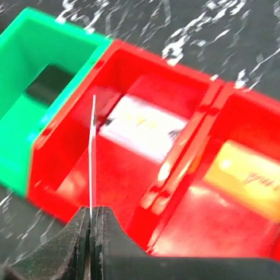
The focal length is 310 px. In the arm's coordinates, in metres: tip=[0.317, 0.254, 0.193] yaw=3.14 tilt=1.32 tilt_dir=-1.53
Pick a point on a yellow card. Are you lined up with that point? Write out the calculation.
Yellow card: pixel (256, 178)
Going straight down, the gripper lands at: (127, 269)
Offset right in the picture ≈ 0.135 m
Offset up in the picture ≈ 0.082 m
Picture right, in the arm's axes = (cos(yaw), sin(yaw)) = (cos(3.14), sin(3.14)) = (-1.000, 0.002)
Picture up, in the arm's axes = (-sin(yaw), cos(yaw)) = (-0.002, -1.000)
Move = offset right * picture right + offset up * picture up = 0.135 * (-1.000, 0.002) + 0.082 * (-0.002, -1.000) = (-0.135, -0.082) m
Goal = tip + move = (0.317, 0.254) + (-0.135, -0.082) = (0.182, 0.172) m
Distance to move = sqrt((-0.135)^2 + (-0.082)^2) = 0.158 m
Lined up (within 0.02 m)? 0.158 >= 0.02, so no
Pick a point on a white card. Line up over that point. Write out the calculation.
White card: pixel (141, 126)
Going straight down, the gripper lands at: (127, 269)
Offset right in the picture ≈ 0.023 m
Offset up in the picture ≈ 0.155 m
Picture right, in the arm's axes = (cos(yaw), sin(yaw)) = (cos(3.14), sin(3.14)) = (-1.000, 0.002)
Picture up, in the arm's axes = (-sin(yaw), cos(yaw)) = (-0.002, -1.000)
Move = offset right * picture right + offset up * picture up = 0.023 * (-1.000, 0.002) + 0.155 * (-0.002, -1.000) = (-0.023, -0.155) m
Goal = tip + move = (0.317, 0.254) + (-0.023, -0.155) = (0.294, 0.099) m
Distance to move = sqrt((-0.023)^2 + (-0.155)^2) = 0.157 m
Lined up before moving (within 0.02 m)? 0.157 >= 0.02, so no
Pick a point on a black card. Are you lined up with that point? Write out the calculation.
Black card: pixel (49, 86)
Going straight down, the gripper lands at: (127, 269)
Offset right in the picture ≈ -0.089 m
Offset up in the picture ≈ 0.228 m
Picture right, in the arm's axes = (cos(yaw), sin(yaw)) = (cos(3.14), sin(3.14)) = (-1.000, 0.002)
Picture up, in the arm's axes = (-sin(yaw), cos(yaw)) = (-0.002, -1.000)
Move = offset right * picture right + offset up * picture up = -0.089 * (-1.000, 0.002) + 0.228 * (-0.002, -1.000) = (0.089, -0.228) m
Goal = tip + move = (0.317, 0.254) + (0.089, -0.228) = (0.406, 0.026) m
Distance to move = sqrt(0.089^2 + (-0.228)^2) = 0.245 m
Lined up (within 0.02 m)? 0.245 >= 0.02, so no
